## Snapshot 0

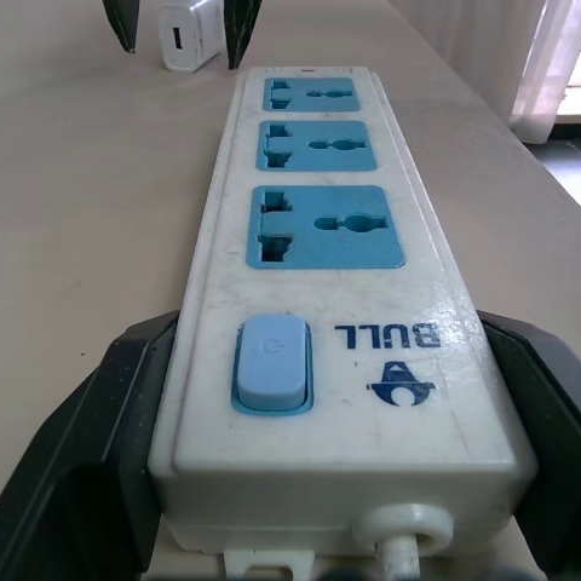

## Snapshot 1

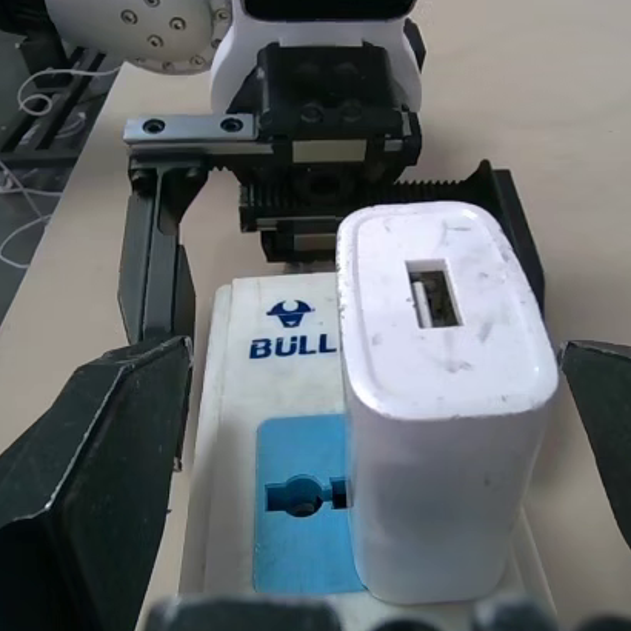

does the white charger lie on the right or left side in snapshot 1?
right
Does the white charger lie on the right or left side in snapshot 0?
left
